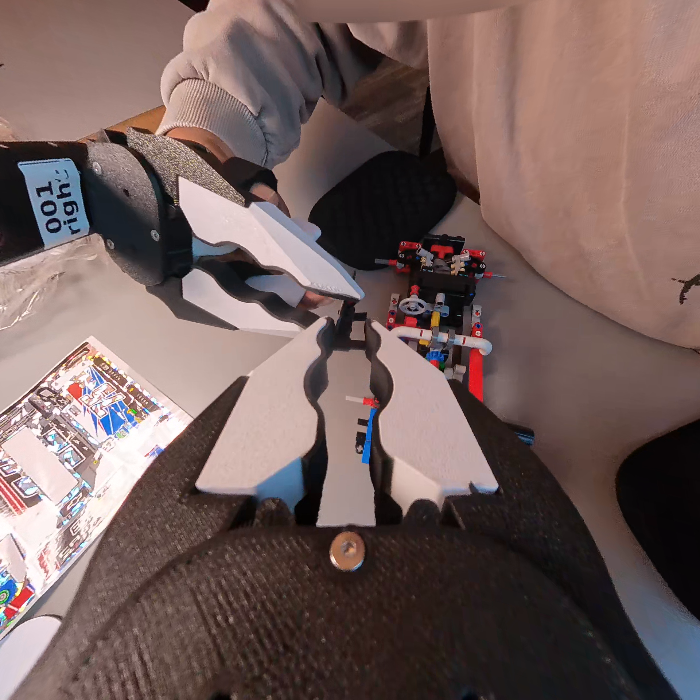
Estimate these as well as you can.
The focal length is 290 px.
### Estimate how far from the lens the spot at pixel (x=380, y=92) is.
Around 64.9 in

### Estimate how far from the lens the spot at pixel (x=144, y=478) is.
Around 2.6 in

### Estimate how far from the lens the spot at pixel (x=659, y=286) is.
Around 9.7 in

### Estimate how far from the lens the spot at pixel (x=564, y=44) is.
Around 7.7 in

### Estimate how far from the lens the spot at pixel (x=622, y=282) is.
Around 10.5 in

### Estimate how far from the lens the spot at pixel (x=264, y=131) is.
Around 9.8 in

